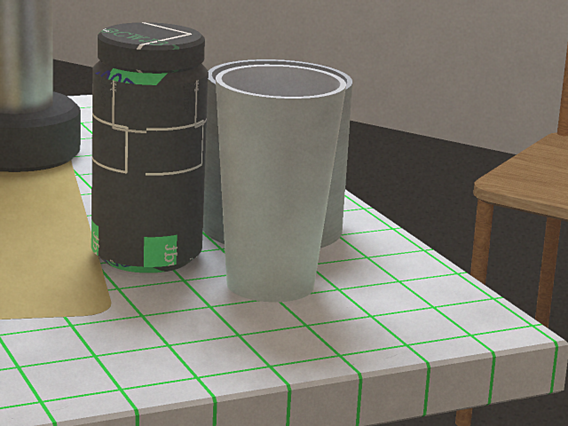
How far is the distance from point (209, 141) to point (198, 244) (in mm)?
68

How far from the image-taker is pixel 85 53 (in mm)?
4996

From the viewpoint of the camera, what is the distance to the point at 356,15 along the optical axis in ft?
14.58

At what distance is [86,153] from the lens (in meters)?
1.01

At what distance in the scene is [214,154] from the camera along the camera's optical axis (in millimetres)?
857

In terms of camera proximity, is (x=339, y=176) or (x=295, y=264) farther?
(x=339, y=176)

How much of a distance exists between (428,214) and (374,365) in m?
3.08

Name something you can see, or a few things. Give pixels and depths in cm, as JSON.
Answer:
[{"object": "jar", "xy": [148, 146], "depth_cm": 78.8}]

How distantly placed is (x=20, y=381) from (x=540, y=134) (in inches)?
144.74

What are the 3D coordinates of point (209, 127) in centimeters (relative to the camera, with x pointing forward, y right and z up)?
(86.0, -4.3, 4.9)

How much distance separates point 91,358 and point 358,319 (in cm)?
14.5

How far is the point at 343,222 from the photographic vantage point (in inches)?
35.90

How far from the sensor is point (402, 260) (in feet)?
2.81

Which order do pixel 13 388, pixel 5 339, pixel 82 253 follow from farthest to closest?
pixel 82 253, pixel 5 339, pixel 13 388

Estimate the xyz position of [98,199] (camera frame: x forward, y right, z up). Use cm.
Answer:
(81.2, -10.1, 0.7)

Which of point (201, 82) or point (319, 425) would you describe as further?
point (201, 82)

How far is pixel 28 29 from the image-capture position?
3.133ft

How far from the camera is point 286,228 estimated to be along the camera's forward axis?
0.77 meters
